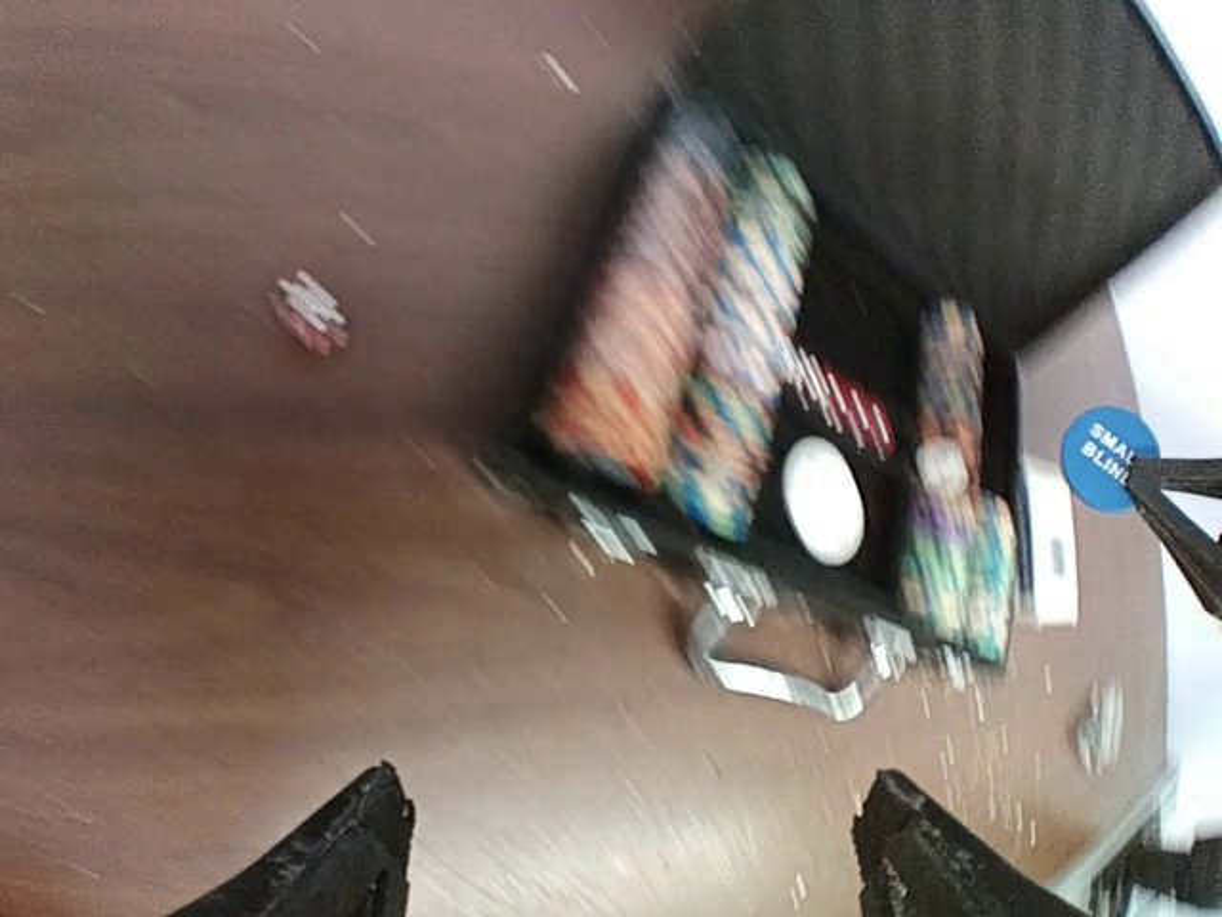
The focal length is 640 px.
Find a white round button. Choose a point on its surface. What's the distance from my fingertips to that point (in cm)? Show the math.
Where the fingertips would meet: at (634, 810), depth ≈ 9.3 cm
White round button: at (821, 488), depth ≈ 29.3 cm
Forward = object depth - fingertip depth = 29.3 - 9.3 = 20.0 cm
Right of the fingertips ≈ 9.0 cm
Down from the fingertips ≈ -4.8 cm
Straight-line distance = √(forward² + right² + down²) = √(20.0² + 9.0² + (-4.8)²) = 22.5 cm
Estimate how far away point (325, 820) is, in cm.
7.2
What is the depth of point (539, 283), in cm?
25.2
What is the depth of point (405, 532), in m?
0.210
